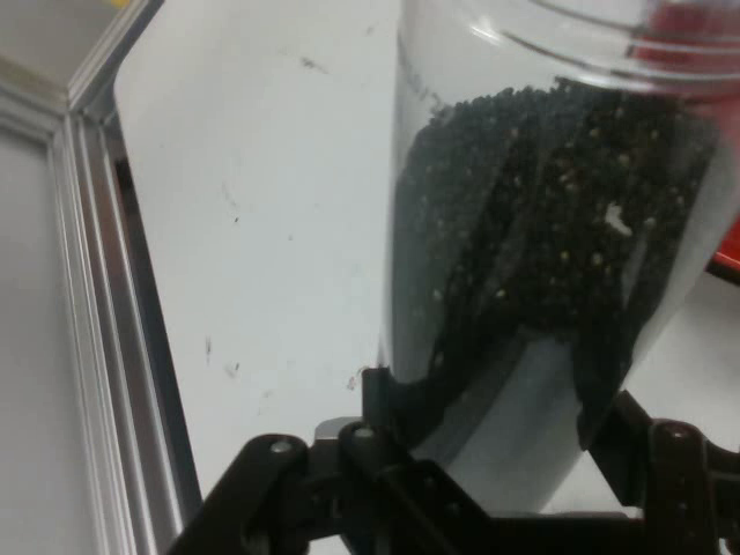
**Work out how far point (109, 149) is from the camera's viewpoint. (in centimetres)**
Depth: 93.0 centimetres.

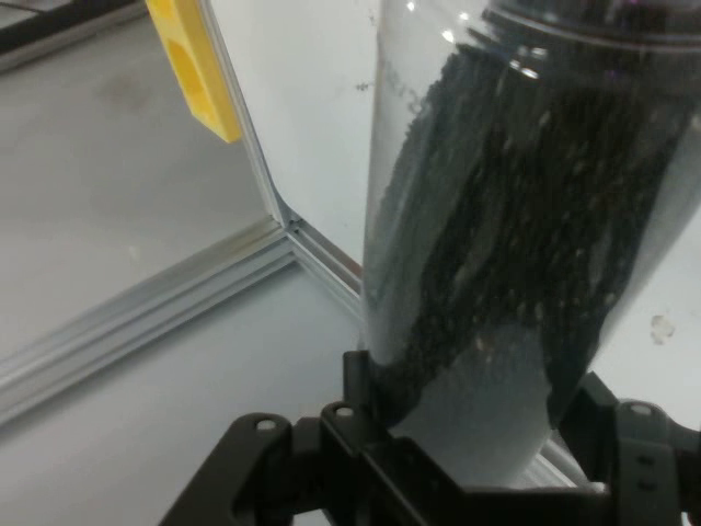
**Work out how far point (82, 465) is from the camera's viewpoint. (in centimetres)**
Depth: 77.1 centimetres.

